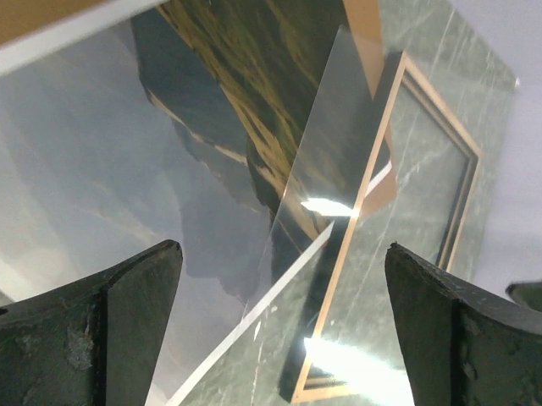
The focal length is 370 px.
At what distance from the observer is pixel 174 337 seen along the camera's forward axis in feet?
1.077

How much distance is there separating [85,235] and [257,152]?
16.1 centimetres

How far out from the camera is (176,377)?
0.335 meters

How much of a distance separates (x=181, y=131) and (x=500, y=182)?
772 mm

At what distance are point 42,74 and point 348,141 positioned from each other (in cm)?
30.6

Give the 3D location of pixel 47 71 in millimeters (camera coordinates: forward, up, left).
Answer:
(239, 83, 141)

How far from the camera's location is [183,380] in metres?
0.340

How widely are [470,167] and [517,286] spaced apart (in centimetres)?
37.3

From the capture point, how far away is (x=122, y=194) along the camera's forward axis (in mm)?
281

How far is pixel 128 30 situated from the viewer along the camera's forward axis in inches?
10.40

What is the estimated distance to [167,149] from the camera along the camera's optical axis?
0.296m

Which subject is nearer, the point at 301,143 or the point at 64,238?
the point at 64,238

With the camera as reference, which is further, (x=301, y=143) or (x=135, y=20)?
(x=301, y=143)

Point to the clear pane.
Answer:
[323, 169]

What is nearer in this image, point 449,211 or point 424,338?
point 424,338

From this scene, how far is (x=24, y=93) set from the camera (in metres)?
0.234

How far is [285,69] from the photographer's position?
14.04 inches

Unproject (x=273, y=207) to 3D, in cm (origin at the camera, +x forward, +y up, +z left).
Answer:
(37.6, -0.5, -0.4)
